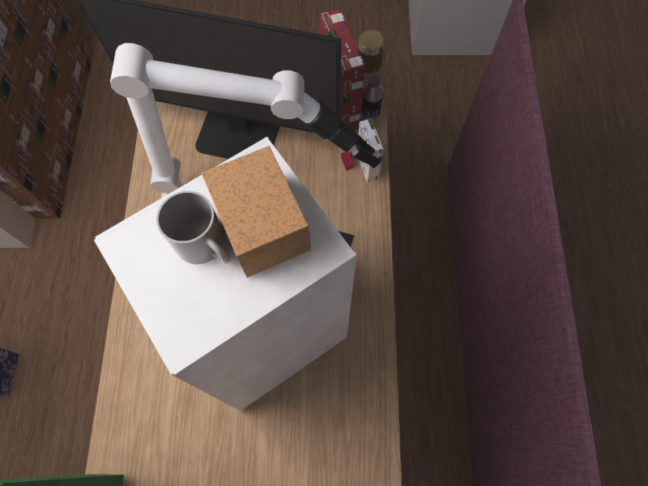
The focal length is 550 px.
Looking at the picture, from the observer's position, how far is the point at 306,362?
1.329 metres

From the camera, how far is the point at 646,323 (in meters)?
2.167

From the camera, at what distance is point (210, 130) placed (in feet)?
5.257

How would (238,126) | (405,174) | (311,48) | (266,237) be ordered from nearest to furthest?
1. (266,237)
2. (311,48)
3. (238,126)
4. (405,174)

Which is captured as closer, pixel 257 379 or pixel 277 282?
pixel 277 282

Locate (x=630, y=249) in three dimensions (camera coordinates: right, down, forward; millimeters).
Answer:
(1270, 25, 2282)

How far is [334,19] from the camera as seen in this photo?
4.590 ft

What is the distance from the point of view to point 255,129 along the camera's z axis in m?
1.602

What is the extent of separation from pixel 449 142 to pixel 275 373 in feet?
5.305

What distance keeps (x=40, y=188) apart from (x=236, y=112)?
1151 mm

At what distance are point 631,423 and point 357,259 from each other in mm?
1343

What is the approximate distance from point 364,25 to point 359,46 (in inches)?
48.90

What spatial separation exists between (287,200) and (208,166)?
87.3 cm

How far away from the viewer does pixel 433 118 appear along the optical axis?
8.294ft

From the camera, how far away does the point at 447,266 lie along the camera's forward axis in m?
2.265

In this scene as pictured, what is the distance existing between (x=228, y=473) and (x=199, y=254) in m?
0.707

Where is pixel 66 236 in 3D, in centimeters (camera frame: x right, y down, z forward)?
(-109.1, -2.6, 233.8)

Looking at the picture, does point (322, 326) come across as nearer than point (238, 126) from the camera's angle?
Yes

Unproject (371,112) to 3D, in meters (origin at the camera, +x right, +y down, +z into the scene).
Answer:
(0.136, -0.376, 1.583)

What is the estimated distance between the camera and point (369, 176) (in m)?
1.511

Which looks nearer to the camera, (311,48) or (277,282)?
(277,282)

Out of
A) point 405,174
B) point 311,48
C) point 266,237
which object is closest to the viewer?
point 266,237

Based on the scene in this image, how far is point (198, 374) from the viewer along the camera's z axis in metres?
0.838
